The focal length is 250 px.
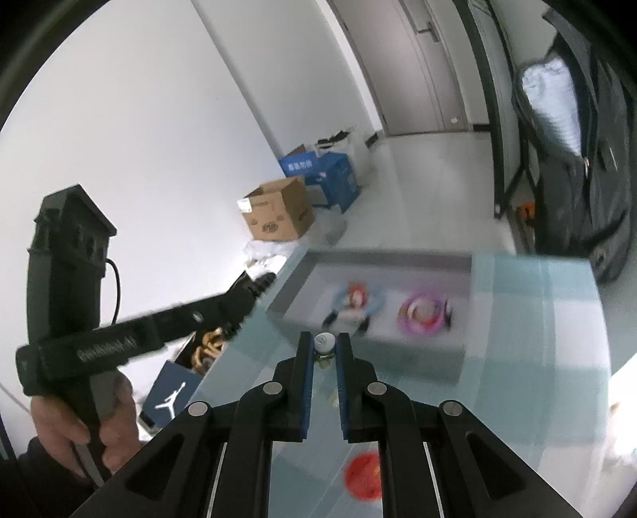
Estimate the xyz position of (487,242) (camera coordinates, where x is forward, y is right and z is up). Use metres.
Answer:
(0.782, 0.617, 0.129)

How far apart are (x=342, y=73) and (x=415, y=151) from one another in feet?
3.107

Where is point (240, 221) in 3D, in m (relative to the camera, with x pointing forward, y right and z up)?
(1.082, -0.397, 0.254)

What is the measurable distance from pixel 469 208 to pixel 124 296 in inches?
58.67

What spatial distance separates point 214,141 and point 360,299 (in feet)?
3.395

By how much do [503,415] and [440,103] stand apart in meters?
2.368

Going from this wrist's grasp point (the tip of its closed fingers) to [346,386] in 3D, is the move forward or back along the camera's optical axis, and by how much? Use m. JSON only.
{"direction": "back", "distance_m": 0.048}

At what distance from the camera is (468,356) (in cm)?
18.2

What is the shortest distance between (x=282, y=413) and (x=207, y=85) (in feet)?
4.155

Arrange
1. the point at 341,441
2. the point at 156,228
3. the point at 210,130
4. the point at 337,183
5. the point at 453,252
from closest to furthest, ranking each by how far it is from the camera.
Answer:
the point at 341,441 → the point at 453,252 → the point at 156,228 → the point at 210,130 → the point at 337,183

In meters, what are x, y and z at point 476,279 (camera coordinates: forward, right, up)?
(0.234, 0.166, -0.004)

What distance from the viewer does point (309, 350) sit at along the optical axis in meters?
0.102

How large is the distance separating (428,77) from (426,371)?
2.343m

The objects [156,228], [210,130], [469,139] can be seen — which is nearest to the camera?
[156,228]

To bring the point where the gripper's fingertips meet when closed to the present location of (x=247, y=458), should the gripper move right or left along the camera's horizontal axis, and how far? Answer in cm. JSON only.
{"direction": "left", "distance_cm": 2.0}

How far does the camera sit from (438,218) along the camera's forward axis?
0.992m

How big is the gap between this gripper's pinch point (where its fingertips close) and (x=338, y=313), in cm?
13.3

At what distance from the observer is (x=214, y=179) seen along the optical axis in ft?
3.082

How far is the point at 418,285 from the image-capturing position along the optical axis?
9.39 inches

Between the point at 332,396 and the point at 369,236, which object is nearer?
the point at 332,396

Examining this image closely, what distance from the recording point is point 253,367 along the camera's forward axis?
10.36 inches

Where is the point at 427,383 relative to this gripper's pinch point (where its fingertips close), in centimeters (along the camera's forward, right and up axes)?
(5.3, 8.6, -5.5)

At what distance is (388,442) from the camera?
0.179 ft

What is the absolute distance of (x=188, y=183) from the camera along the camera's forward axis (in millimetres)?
848

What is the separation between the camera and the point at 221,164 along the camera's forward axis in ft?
3.111

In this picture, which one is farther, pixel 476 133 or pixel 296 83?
pixel 476 133

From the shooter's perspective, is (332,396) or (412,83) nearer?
(332,396)
